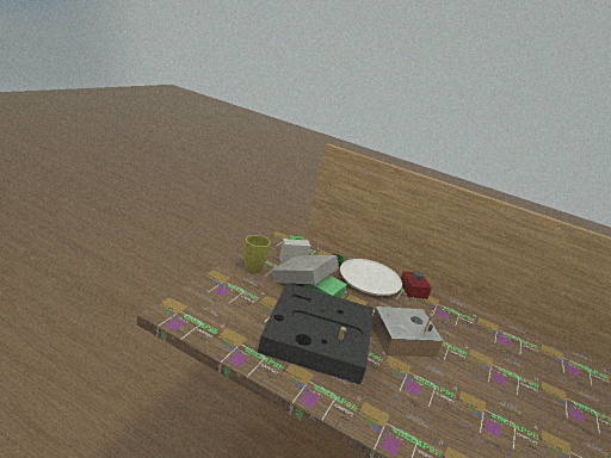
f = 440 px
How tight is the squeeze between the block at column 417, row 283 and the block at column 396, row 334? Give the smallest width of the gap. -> Around 12 cm
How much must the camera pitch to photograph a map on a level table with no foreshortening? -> Around 65 degrees
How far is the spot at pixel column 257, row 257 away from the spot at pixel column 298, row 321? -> Around 25 cm
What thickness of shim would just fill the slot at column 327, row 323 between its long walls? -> Around 3 cm
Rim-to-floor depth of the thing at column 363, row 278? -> Around 2 cm
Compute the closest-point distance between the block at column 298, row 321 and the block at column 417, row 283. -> Around 20 cm
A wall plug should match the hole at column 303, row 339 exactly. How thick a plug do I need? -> Around 4 cm
